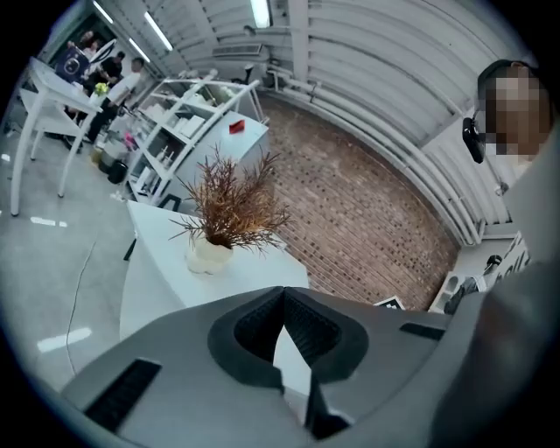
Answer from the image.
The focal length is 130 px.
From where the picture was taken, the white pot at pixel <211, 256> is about 0.26 metres away.
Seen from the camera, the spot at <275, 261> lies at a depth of 0.79 metres.
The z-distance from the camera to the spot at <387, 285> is 1.40 metres.
